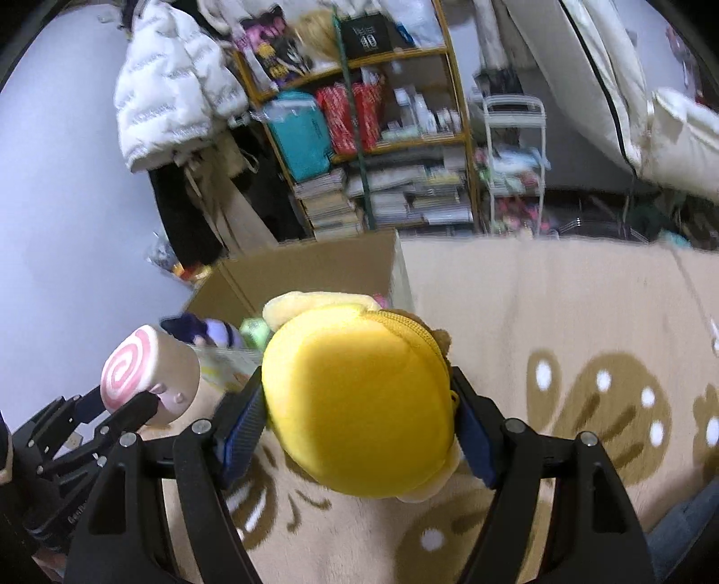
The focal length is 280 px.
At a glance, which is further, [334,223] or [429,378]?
[334,223]

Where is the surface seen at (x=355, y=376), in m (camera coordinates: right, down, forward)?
(-0.001, 0.026, 0.090)

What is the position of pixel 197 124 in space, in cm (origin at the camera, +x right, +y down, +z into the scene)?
(-44.9, -48.5, 56.3)

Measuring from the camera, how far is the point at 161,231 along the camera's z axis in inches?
37.10

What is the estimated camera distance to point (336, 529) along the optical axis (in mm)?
183

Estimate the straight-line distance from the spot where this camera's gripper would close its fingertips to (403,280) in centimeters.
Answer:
15.5

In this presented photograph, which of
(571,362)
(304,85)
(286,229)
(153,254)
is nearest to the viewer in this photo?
(571,362)

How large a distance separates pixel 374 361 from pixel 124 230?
122.9 centimetres

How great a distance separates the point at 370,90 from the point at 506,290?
778 millimetres

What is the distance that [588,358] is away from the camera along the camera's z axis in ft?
0.708

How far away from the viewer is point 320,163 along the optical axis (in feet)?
2.900

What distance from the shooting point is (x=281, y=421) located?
0.093 meters

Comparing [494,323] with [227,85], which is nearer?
[494,323]

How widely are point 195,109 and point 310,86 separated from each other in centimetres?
40.1

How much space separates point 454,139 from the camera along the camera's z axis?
77.5cm

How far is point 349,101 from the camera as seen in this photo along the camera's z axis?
0.700 metres

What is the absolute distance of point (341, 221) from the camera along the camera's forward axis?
3.513 ft

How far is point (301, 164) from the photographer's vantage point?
2.889 feet

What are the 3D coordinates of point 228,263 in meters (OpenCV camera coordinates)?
(-0.173, -0.045, 0.338)

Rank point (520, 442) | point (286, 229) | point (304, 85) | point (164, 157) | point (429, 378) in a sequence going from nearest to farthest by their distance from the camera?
point (520, 442), point (429, 378), point (164, 157), point (304, 85), point (286, 229)

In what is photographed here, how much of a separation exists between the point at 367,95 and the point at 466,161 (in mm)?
423

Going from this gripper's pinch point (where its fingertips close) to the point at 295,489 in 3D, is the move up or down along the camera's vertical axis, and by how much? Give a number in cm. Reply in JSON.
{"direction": "down", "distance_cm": 15.2}

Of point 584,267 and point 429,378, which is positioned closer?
point 429,378

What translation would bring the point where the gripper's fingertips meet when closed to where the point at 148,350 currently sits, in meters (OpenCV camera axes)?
(-0.134, -0.003, 0.007)

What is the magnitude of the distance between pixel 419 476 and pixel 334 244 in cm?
24.4

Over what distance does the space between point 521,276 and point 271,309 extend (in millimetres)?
327

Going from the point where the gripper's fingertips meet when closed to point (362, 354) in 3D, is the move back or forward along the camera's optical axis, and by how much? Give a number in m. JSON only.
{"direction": "back", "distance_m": 0.037}
